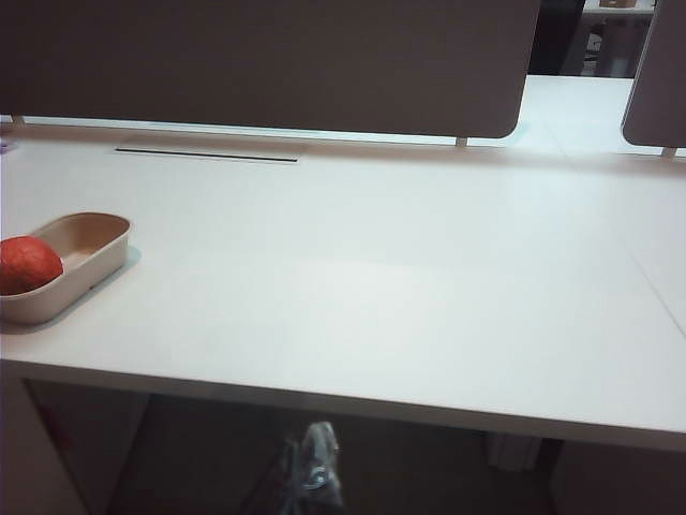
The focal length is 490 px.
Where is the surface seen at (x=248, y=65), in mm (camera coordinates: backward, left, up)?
(-971, 200, 377)

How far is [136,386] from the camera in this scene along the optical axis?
0.47 meters

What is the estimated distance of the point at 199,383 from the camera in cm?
45.9

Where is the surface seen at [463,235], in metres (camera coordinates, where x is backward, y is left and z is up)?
(-0.694, -0.163, 0.029)

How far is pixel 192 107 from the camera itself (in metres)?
1.04

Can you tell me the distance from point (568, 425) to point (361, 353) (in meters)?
0.19

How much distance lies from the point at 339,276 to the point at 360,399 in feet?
0.64

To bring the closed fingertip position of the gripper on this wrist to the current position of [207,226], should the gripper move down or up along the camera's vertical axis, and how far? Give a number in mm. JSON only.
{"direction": "up", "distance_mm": 80}

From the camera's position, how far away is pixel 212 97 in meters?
1.02

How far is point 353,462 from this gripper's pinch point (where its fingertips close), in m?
1.23

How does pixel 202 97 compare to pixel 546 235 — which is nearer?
pixel 546 235

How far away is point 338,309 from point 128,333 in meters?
0.22

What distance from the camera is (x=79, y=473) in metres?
0.95

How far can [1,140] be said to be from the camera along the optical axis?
101.6 centimetres

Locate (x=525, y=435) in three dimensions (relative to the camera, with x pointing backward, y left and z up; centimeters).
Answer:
(-43.1, -15.5, -15.8)

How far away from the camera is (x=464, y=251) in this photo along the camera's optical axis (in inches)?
25.81

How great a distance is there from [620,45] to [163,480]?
4268mm

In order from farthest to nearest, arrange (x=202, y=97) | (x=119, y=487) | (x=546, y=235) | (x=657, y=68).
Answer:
1. (x=119, y=487)
2. (x=202, y=97)
3. (x=657, y=68)
4. (x=546, y=235)

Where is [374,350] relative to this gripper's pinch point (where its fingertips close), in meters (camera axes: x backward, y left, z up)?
(-0.396, -0.035, -0.058)

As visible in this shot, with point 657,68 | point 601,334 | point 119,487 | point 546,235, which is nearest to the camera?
point 601,334

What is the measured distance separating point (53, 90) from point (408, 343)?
39.42 inches

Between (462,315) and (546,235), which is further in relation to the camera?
(546,235)

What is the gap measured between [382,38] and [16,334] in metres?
0.75

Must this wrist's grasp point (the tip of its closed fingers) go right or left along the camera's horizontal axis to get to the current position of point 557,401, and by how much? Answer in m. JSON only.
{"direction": "right", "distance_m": 0.195}

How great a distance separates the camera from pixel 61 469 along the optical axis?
895 millimetres

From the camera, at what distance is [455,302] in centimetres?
55.9

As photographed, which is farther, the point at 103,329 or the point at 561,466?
the point at 561,466
